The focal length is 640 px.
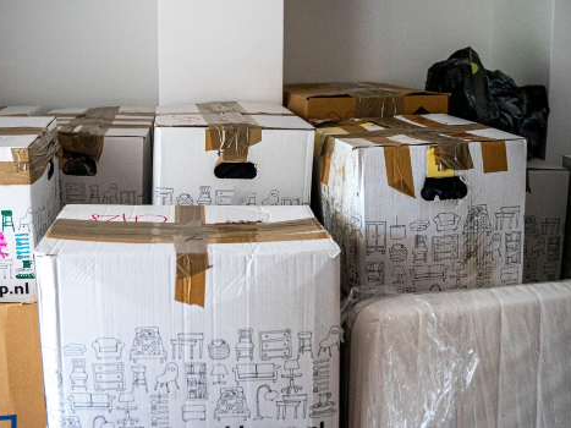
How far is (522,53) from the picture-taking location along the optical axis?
2.36m

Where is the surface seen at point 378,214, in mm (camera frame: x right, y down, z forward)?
(176, 1, 1257)

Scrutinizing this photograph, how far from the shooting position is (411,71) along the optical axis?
2.58 metres

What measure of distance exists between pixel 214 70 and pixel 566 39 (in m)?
1.17

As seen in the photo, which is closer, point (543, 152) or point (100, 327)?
point (100, 327)

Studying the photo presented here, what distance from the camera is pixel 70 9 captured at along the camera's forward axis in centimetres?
225

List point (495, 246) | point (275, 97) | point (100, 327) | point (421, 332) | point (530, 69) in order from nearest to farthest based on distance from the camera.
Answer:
point (100, 327) → point (421, 332) → point (495, 246) → point (275, 97) → point (530, 69)

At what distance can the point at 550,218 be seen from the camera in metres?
1.82

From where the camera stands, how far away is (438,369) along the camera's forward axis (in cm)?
116

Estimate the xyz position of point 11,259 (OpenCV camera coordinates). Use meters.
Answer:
(-0.52, 0.09, 1.19)

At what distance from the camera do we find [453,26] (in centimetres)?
258

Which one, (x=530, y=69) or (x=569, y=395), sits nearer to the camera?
(x=569, y=395)

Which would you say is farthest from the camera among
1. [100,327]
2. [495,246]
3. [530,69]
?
[530,69]

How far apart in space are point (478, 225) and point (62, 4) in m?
1.68

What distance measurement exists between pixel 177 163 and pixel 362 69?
1376 mm

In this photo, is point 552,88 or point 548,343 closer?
point 548,343

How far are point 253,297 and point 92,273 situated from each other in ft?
0.81

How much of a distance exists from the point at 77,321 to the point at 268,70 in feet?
3.76

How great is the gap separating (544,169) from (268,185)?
84 centimetres

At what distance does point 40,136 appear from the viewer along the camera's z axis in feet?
4.13

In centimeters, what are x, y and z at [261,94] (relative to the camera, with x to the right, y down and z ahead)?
(-7, -35, 191)

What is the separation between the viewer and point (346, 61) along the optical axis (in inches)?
99.5

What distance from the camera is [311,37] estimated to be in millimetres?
2484
